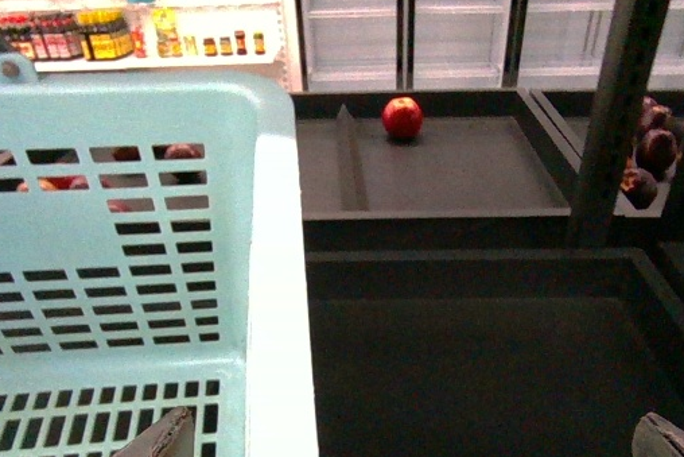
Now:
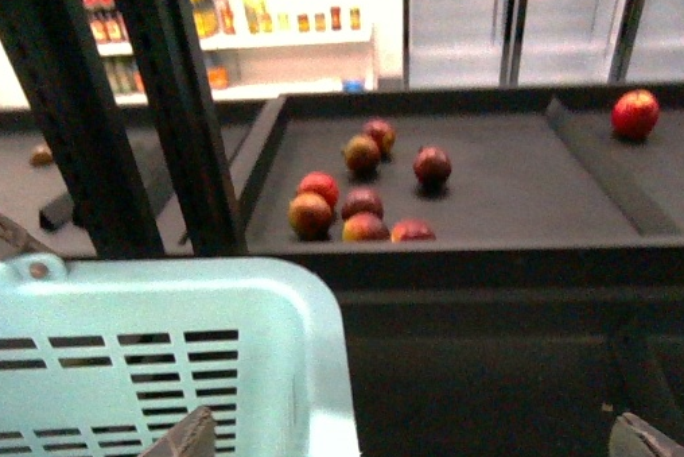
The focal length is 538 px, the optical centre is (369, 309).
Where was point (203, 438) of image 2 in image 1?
on the gripper
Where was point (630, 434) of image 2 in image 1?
on the gripper
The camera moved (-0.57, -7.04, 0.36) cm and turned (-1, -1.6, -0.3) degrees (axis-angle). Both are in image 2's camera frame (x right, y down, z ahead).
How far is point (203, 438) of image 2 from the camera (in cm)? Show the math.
Same point in image 1: it moves with the camera, so can't triangulate
Depth by eye: about 8.9 cm
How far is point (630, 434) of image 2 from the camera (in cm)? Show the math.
Same point in image 1: it moves with the camera, so can't triangulate
Depth by eye: about 9.1 cm
